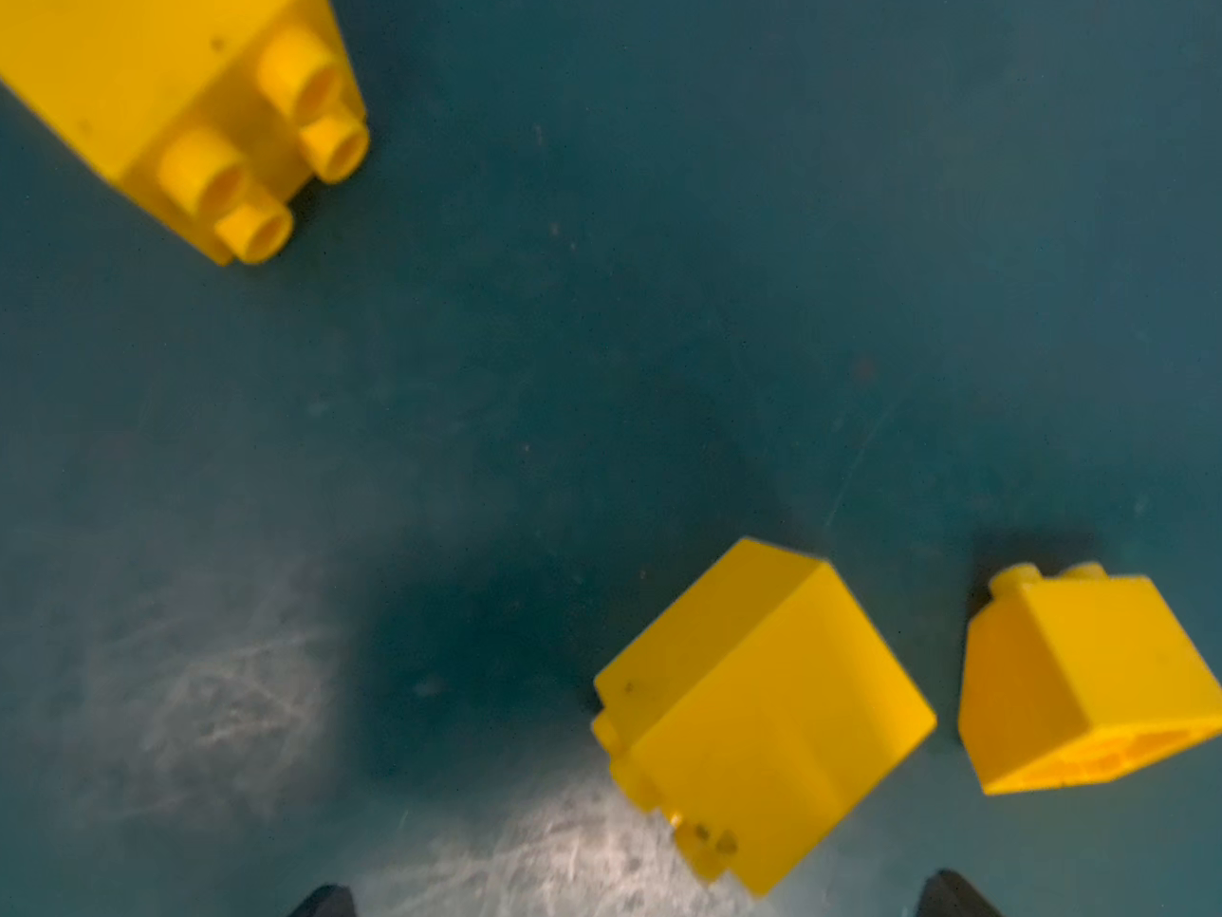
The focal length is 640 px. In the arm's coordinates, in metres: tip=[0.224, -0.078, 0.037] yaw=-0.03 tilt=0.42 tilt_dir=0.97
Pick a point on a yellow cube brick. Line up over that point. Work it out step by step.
Yellow cube brick: at (765, 717)
Spot straight below the gripper: (600, 780)
Offset right in the image ≈ 0.018 m
Offset up in the image ≈ 0.023 m
Image right, in the arm's axes = (cos(yaw), sin(yaw)) = (cos(-0.03), sin(-0.03)) = (1.000, -0.030)
Image up, in the arm's axes = (-sin(yaw), cos(yaw)) = (0.030, 1.000)
Move = offset right × image right + offset up × image up = 0.018 × (1.000, -0.030) + 0.023 × (0.030, 1.000) = (0.019, 0.022) m
Target = tip + move = (0.224, -0.078) + (0.019, 0.022) = (0.243, -0.056) m
Length of the move = √(0.019² + 0.022²) = 0.029 m
Lined up before moving (within 0.02 m)? 0.029 ≥ 0.02, so no
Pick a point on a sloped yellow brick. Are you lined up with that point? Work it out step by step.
Sloped yellow brick: at (1092, 683)
Spot straight below the gripper: (600, 780)
Offset right in the image ≈ 0.082 m
Offset up in the image ≈ 0.019 m
Image right, in the arm's axes = (cos(yaw), sin(yaw)) = (cos(-0.03), sin(-0.03)) = (1.000, -0.030)
Image up, in the arm's axes = (-sin(yaw), cos(yaw)) = (0.030, 1.000)
Move = offset right × image right + offset up × image up = 0.082 × (1.000, -0.030) + 0.019 × (0.030, 1.000) = (0.083, 0.017) m
Target = tip + move = (0.224, -0.078) + (0.083, 0.017) = (0.307, -0.061) m
Length of the move = √(0.083² + 0.017²) = 0.085 m
Lined up (within 0.02 m)? 0.085 ≥ 0.02, so no
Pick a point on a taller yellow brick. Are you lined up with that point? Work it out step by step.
Taller yellow brick: at (124, 47)
Spot straight below the gripper: (600, 780)
Offset right in the image ≈ -0.056 m
Offset up in the image ≈ 0.099 m
Image right, in the arm's axes = (cos(yaw), sin(yaw)) = (cos(-0.03), sin(-0.03)) = (1.000, -0.030)
Image up, in the arm's axes = (-sin(yaw), cos(yaw)) = (0.030, 1.000)
Move = offset right × image right + offset up × image up = -0.056 × (1.000, -0.030) + 0.099 × (0.030, 1.000) = (-0.053, 0.101) m
Target = tip + move = (0.224, -0.078) + (-0.053, 0.101) = (0.171, 0.023) m
Length of the move = √((-0.053)² + 0.101²) = 0.114 m
Lined up (within 0.02 m)? 0.114 ≥ 0.02, so no
